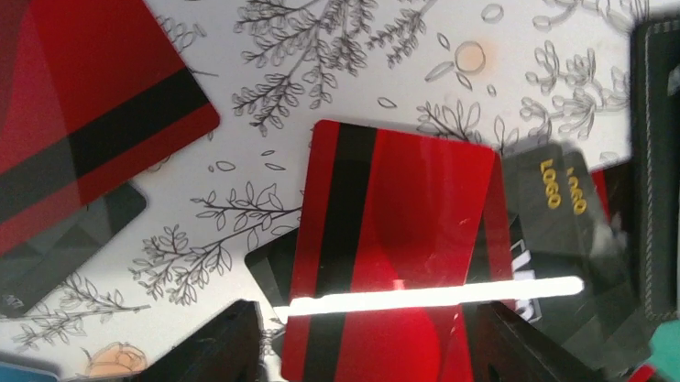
Centering the claw on the red card at pixel <93, 106> means moving it 7.4 cm left and 4.5 cm up.
The Euclidean distance from the gripper fingertips to the card holder at pixel <662, 36> is 11.9 cm.
